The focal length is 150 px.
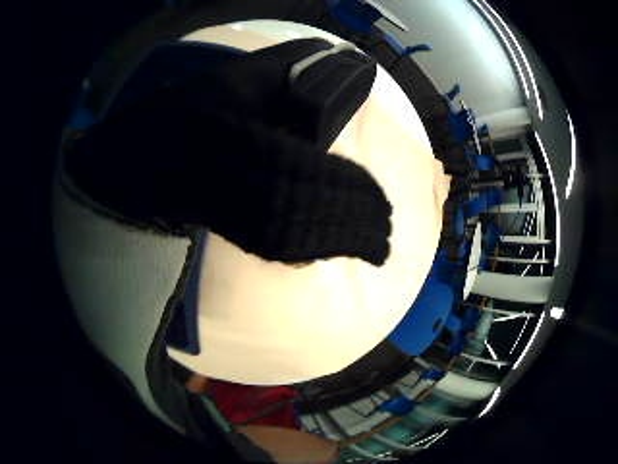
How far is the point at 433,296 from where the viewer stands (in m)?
0.638
